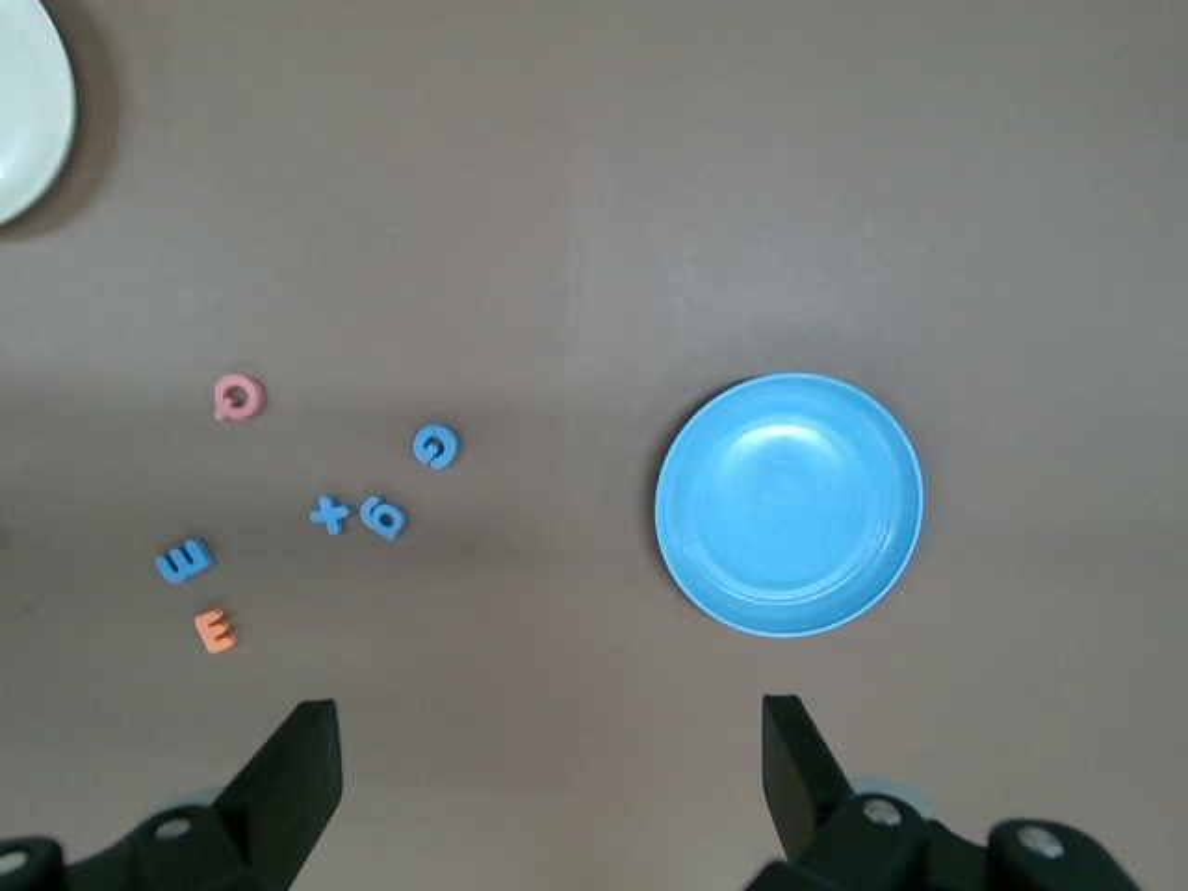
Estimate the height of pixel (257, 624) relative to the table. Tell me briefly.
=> Pixel (257, 624) is 0.0 centimeters above the table.
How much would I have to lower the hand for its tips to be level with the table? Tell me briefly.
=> The fingertips are 38.6 centimeters off the table.
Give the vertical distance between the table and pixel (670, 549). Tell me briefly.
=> Measured up from the table, pixel (670, 549) is at 2.3 centimeters.
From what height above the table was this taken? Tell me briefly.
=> The lens's height over the table is 54.0 centimeters.
